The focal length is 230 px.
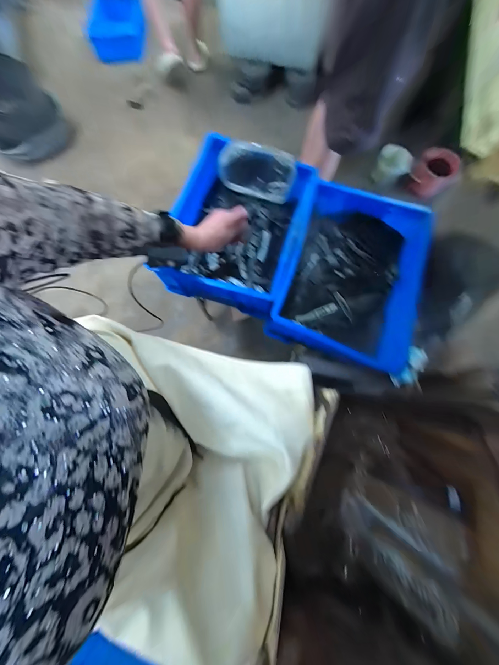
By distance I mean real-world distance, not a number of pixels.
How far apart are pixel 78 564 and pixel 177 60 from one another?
2.46 meters

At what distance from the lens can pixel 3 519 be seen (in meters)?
0.13

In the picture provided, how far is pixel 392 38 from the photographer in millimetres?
595

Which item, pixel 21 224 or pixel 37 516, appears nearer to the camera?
pixel 37 516

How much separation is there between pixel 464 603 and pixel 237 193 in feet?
2.89

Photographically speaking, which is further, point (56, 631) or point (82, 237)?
point (82, 237)

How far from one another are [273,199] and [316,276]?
266mm

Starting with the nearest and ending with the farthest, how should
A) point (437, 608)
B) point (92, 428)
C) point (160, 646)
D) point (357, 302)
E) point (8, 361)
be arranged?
point (8, 361) → point (92, 428) → point (160, 646) → point (437, 608) → point (357, 302)

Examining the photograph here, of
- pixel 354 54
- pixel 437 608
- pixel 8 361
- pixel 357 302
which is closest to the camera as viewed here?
pixel 8 361

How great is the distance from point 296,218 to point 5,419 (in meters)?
0.60

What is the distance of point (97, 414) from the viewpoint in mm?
182

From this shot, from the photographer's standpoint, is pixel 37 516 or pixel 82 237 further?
pixel 82 237

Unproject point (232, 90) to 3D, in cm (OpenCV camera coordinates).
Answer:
(-12.5, -176.3, 164.3)

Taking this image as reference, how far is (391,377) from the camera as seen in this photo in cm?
49.4

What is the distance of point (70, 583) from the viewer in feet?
0.51

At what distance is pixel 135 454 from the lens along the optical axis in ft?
0.67

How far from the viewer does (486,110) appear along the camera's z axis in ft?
0.75

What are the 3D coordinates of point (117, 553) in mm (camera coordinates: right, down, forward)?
(-107, 179, 183)

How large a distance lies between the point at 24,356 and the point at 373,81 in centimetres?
109.6

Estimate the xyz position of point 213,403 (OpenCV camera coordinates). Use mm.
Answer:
(-57, 114, 362)

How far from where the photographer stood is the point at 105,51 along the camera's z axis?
1.51m

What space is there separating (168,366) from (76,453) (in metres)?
0.20

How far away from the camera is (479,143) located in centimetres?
23.1
